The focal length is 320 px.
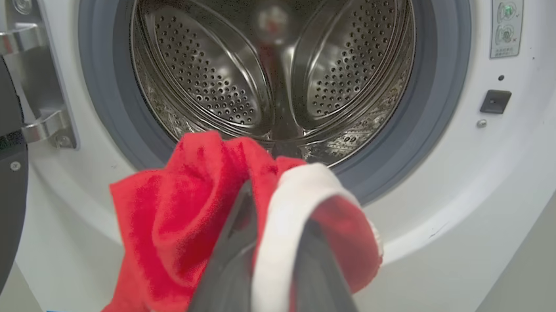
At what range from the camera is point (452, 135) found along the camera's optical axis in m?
0.312

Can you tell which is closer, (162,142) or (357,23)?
(162,142)

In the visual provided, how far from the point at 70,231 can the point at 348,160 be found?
0.328 m

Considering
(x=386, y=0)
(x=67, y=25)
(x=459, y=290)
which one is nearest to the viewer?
(x=67, y=25)

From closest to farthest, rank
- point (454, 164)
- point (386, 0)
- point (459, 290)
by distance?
1. point (454, 164)
2. point (459, 290)
3. point (386, 0)

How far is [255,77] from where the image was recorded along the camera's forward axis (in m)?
0.664

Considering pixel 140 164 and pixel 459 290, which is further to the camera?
pixel 459 290

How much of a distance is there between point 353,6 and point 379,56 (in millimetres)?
111

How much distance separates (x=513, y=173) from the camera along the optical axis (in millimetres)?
309

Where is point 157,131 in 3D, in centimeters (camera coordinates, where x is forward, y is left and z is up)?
(37.5, 14.1, 2.8)

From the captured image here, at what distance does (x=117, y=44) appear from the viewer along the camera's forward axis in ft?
0.921

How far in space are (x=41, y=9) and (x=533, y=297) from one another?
948 mm

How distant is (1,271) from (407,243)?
15.82 inches

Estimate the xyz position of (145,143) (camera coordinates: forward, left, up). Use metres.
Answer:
(0.319, 0.132, 0.012)

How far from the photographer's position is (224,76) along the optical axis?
2.199 ft

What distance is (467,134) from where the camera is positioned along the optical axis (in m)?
0.311

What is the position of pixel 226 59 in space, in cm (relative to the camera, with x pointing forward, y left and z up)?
(65.1, 10.5, 19.3)

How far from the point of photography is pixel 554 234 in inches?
33.34

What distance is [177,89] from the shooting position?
2.230 ft

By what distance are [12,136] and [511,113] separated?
17.19 inches

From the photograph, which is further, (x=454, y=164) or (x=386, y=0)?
(x=386, y=0)

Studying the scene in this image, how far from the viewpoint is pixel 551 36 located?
0.841 ft

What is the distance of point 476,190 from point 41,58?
42.7cm
